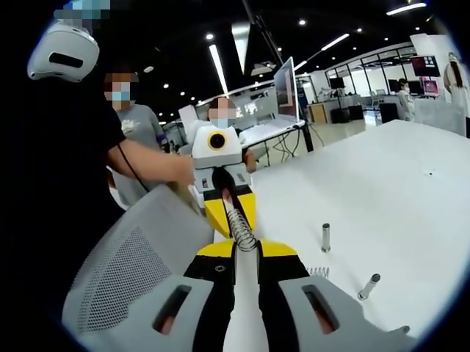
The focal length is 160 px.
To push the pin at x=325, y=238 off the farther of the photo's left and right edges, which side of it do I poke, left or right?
right
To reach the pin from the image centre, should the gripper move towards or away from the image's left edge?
away from
